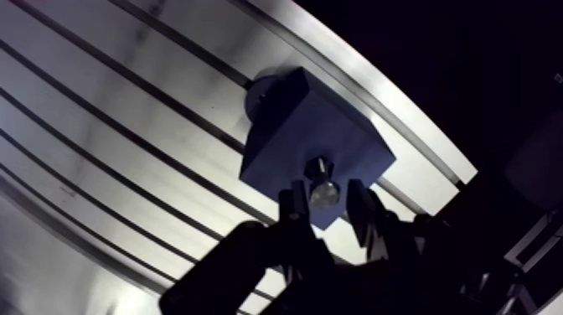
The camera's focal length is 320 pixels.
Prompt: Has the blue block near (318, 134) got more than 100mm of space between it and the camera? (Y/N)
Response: Y

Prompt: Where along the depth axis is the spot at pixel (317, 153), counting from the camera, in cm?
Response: It's 19.8cm away.

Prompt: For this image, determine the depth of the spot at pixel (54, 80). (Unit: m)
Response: About 0.252m.

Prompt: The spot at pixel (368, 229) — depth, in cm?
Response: Somewhere near 14.1cm.

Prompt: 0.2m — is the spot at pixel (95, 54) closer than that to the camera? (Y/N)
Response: N

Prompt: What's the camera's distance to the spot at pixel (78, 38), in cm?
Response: Somewhere near 23.5cm.

